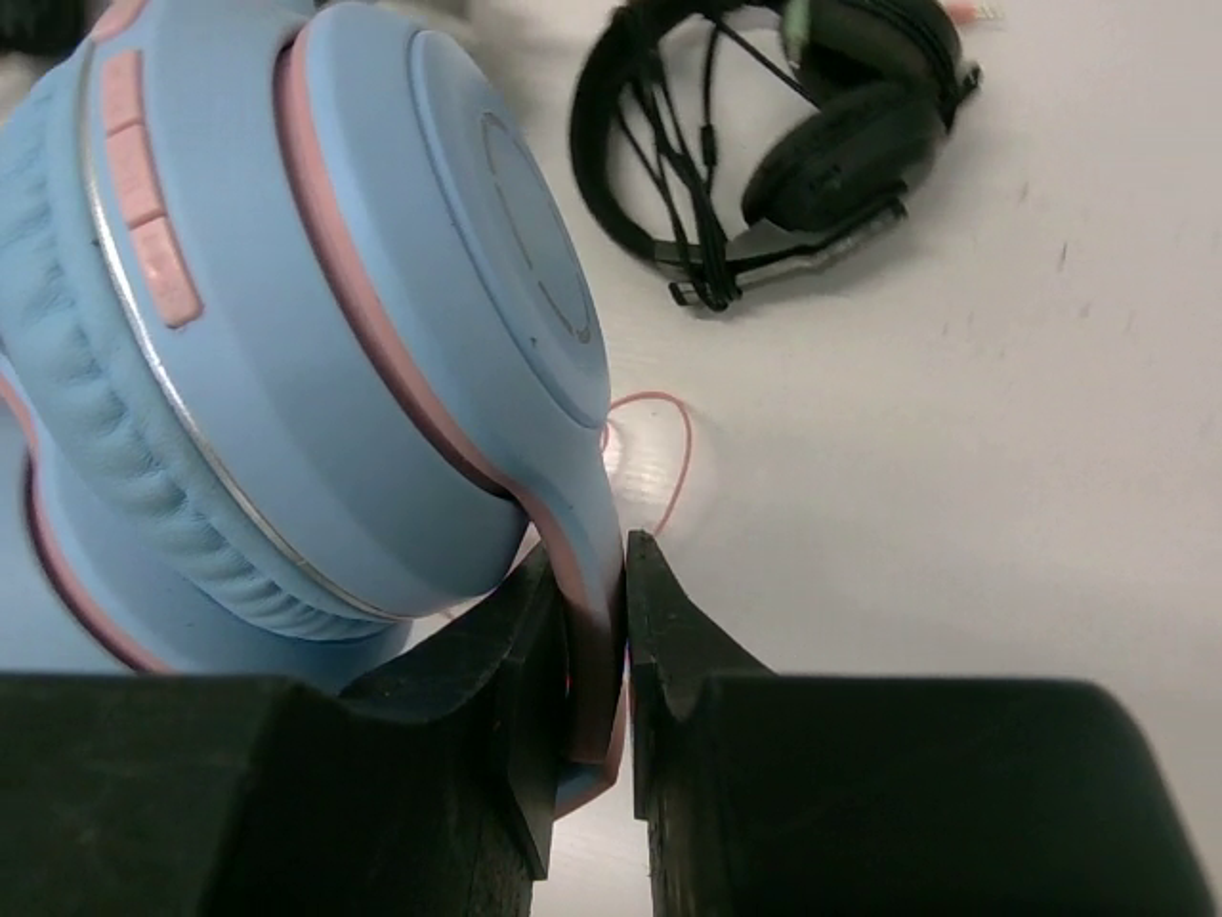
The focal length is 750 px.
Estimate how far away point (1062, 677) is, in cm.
33.5
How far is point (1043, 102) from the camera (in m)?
0.37
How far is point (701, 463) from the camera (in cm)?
37.7
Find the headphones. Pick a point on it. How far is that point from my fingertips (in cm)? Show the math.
Where the fingertips would meet: pixel (598, 549), depth ≈ 14.9 cm
Headphones: pixel (884, 75), depth ≈ 31.8 cm
Ahead = object depth - fingertip depth = 31.8 - 14.9 = 16.9 cm
Right of the fingertips ≈ 11.6 cm
Down from the fingertips ≈ -18.1 cm
Total distance = √(ahead² + right² + down²) = √(16.9² + 11.6² + (-18.1)²) = 27.3 cm
